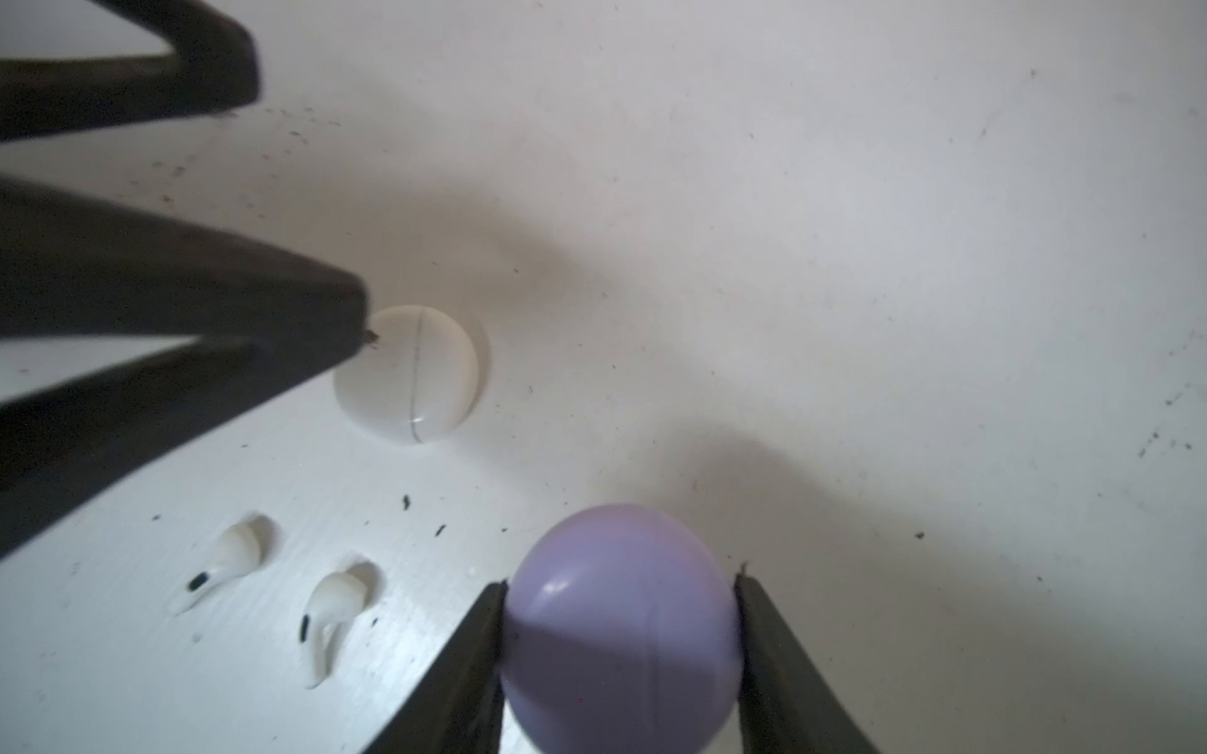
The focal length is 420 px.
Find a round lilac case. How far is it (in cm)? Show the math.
Pixel: (622, 626)
Endpoints: (503, 629), (739, 629)
Size in the image = 739 − 503 = 236 px
True size ≈ 4.5 cm
Distance from the camera = focal length × true size / size in the image = 420 × 4.5 / 236 = 8.0 cm
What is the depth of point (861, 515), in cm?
15.8
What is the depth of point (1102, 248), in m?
0.192
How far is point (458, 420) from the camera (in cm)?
15.7
